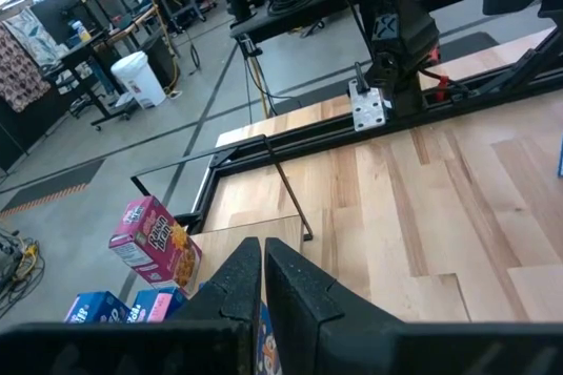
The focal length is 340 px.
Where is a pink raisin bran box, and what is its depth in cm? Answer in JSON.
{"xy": [152, 243], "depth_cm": 40.5}
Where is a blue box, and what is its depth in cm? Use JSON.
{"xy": [98, 308], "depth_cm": 31.8}
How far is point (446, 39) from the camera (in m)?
2.27
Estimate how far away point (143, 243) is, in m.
0.39
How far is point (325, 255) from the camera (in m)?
0.45
